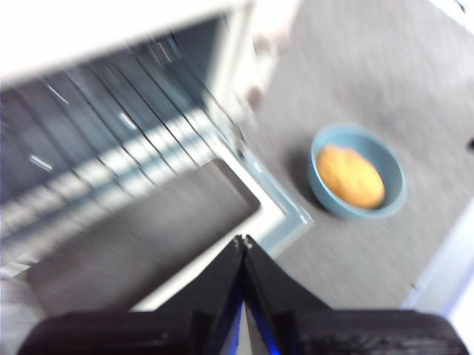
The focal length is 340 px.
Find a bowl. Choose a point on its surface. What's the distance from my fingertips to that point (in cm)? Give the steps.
Where the fingertips would meet: pixel (245, 258), depth ≈ 12.3 cm
Bowl: pixel (341, 134), depth ≈ 43.8 cm
Forward = object depth − fingertip depth = 43.8 − 12.3 = 31.5 cm
Right of the fingertips ≈ 12.8 cm
Down from the fingertips ≈ -8.6 cm
Straight-line distance = √(forward² + right² + down²) = √(31.5² + 12.8² + (-8.6)²) = 35.1 cm
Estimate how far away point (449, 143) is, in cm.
55.2
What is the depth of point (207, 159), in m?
0.428
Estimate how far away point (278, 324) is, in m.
0.066
